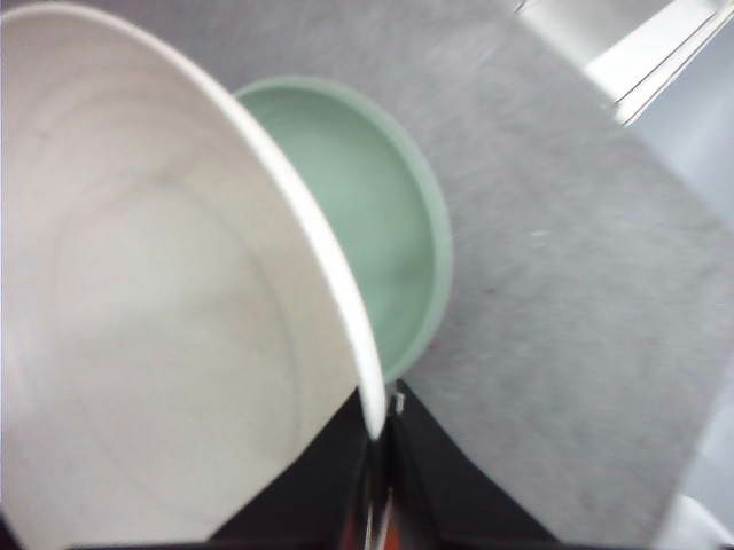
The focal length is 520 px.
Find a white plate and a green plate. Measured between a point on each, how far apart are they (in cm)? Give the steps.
White plate: pixel (187, 335), depth ≈ 16.8 cm
Green plate: pixel (368, 177), depth ≈ 31.5 cm
Difference in the image plane ≈ 9.6 cm
Depth difference = 31.5 − 16.8 = 14.7 cm
Straight-line distance = √(difference in the image plane² + depth difference²) = √(9.6² + 14.7²) = 17.6 cm
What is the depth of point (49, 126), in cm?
16.4
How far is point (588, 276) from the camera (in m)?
0.559
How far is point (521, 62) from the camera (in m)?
0.702
